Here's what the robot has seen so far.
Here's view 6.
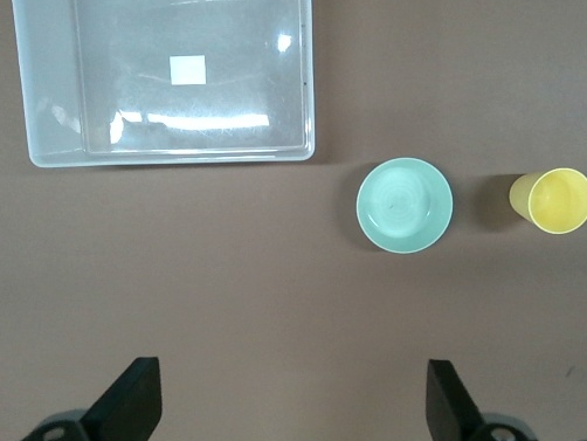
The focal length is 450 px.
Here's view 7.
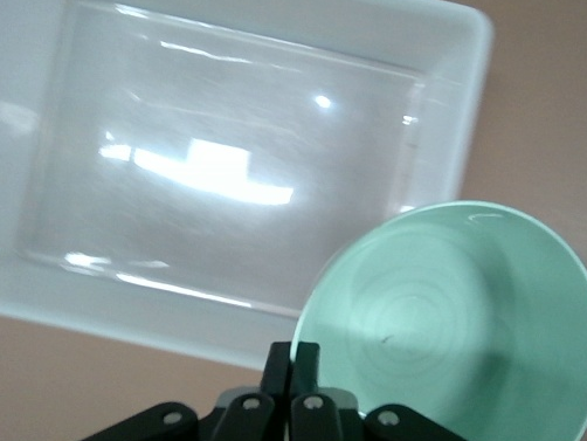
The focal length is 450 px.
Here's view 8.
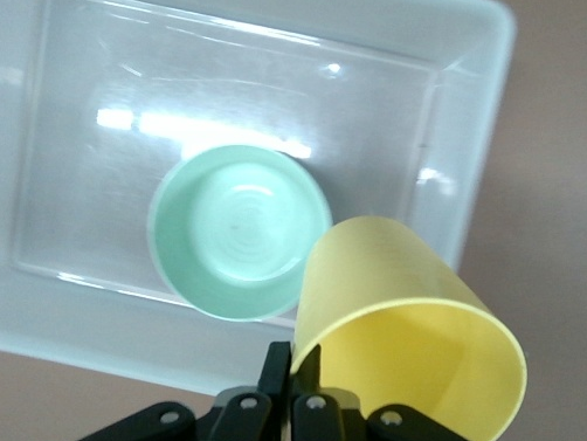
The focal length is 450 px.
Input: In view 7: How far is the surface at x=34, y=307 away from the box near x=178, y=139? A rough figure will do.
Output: 16 centimeters
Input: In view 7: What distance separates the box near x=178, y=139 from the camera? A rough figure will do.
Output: 37 centimeters
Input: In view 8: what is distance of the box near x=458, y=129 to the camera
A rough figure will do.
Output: 28 centimeters
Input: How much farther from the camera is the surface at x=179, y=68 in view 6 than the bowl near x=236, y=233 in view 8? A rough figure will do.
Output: 24 centimeters
